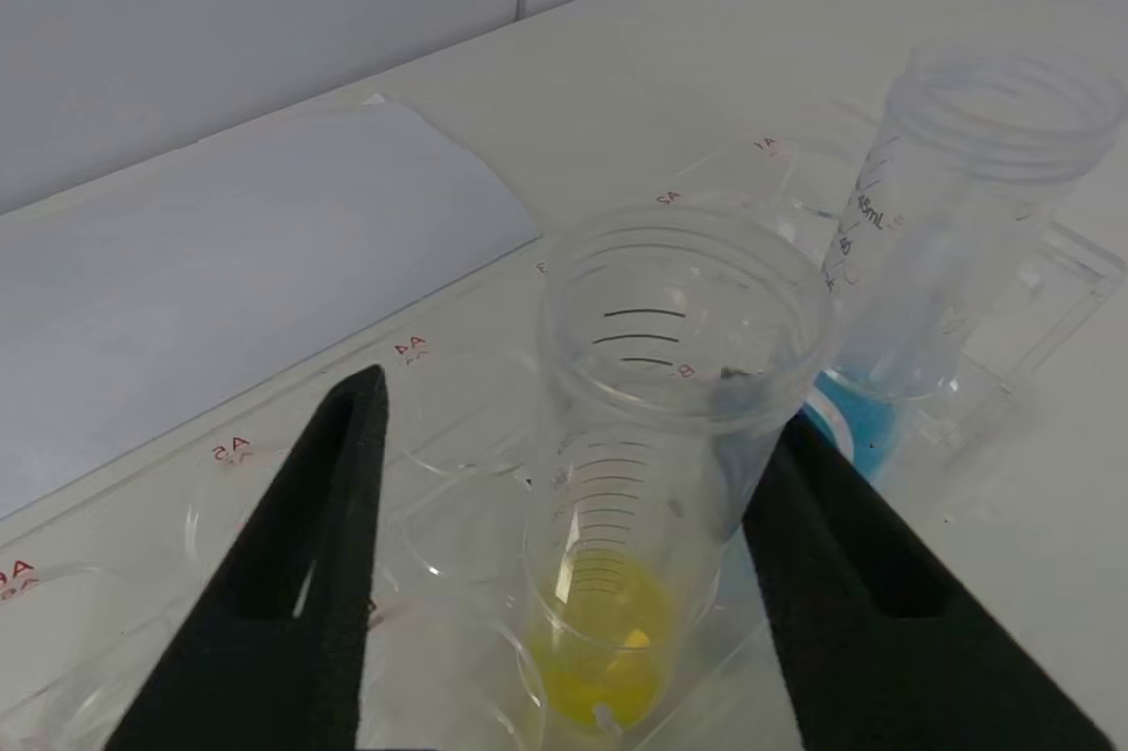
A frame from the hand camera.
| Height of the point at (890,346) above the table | 8 centimetres |
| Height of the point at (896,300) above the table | 9 centimetres |
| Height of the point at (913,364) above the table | 7 centimetres |
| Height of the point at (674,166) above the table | 0 centimetres |
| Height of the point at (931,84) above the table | 12 centimetres |
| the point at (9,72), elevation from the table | 4 centimetres |
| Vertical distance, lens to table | 18 centimetres |
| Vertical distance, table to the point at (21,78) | 4 centimetres |
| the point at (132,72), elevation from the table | 3 centimetres |
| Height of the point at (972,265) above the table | 10 centimetres |
